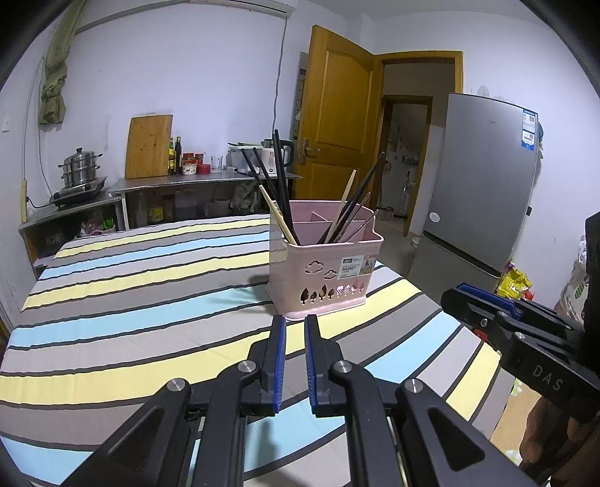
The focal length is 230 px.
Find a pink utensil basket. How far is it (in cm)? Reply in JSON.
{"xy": [311, 278], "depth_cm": 28.9}
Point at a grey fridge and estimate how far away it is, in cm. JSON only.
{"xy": [484, 181], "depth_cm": 72.8}
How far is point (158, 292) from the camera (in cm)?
31.7
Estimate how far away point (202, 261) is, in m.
0.416
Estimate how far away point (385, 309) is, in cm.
34.2
